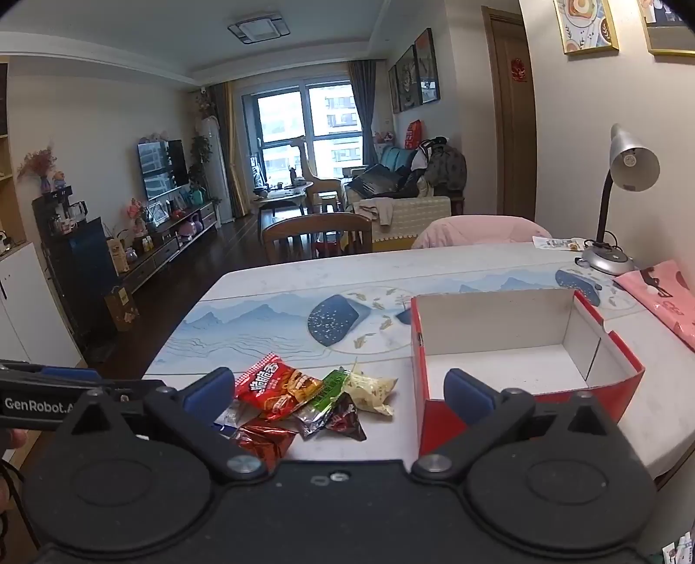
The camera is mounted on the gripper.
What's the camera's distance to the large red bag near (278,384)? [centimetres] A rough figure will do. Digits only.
41
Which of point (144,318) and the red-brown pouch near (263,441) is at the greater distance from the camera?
point (144,318)
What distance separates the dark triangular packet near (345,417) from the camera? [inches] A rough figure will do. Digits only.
15
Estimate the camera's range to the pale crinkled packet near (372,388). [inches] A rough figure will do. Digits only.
16
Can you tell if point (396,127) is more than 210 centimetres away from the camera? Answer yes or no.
Yes
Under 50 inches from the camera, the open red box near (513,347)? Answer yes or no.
Yes
